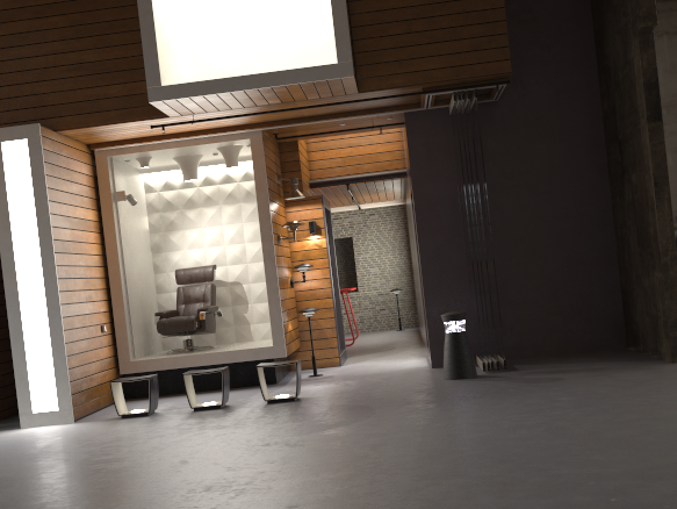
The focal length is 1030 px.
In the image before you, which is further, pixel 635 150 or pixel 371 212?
pixel 371 212

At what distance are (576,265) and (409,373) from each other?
2.32 metres

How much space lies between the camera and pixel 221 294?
13.8 metres

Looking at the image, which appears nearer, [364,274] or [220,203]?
[220,203]

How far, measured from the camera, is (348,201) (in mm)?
18491

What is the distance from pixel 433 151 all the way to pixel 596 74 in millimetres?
2053

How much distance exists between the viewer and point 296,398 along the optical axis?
10.2 m

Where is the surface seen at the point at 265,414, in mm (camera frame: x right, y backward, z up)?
(-676, -9431, -1475)

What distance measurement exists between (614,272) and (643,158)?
207 centimetres

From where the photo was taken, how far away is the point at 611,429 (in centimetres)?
667

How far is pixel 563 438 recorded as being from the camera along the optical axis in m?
6.51

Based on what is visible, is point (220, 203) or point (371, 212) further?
point (371, 212)

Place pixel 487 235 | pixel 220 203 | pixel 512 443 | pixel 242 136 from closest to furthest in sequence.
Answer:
1. pixel 512 443
2. pixel 487 235
3. pixel 242 136
4. pixel 220 203

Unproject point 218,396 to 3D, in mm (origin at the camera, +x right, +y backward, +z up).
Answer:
(-1346, -11483, -1601)

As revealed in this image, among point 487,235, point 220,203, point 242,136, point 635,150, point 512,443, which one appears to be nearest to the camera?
point 512,443

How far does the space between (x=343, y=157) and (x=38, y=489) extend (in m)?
9.27

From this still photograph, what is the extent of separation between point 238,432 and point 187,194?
605 cm

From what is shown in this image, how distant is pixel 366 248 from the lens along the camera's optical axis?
21.6 meters

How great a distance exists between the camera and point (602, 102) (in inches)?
472

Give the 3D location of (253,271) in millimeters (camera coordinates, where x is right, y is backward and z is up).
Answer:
(-1138, -13779, -228)

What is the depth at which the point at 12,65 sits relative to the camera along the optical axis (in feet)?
36.2

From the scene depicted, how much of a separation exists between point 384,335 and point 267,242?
8040 mm

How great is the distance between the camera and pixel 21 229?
1050 centimetres
